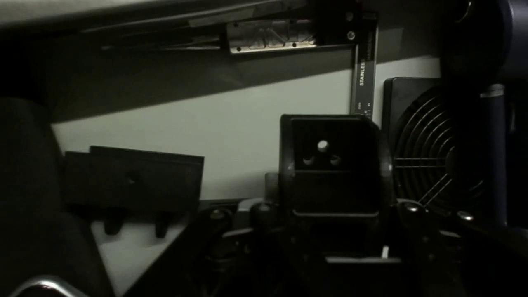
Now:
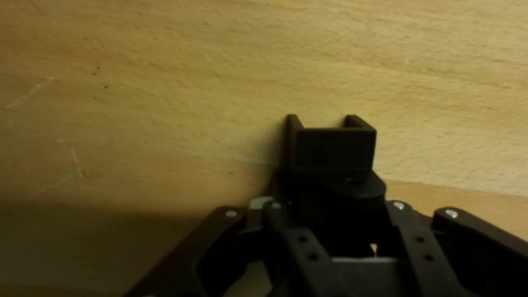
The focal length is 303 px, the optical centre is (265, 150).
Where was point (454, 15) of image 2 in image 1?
out of view
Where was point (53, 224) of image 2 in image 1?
out of view
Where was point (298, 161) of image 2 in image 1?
moved
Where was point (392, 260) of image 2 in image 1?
on the gripper
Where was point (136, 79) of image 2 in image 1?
out of view
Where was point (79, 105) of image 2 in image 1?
out of view
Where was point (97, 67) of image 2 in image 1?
out of view
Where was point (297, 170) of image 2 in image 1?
moved
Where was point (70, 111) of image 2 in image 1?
out of view
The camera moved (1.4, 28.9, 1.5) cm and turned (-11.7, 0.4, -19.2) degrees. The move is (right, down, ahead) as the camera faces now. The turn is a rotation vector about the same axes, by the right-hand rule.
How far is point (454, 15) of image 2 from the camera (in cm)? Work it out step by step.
Match in image 1: out of view, so can't triangulate
Estimated depth ≈ 14.5 cm
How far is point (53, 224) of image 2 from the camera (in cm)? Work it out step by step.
Match in image 1: out of view, so can't triangulate
Estimated depth ≈ 17.2 cm
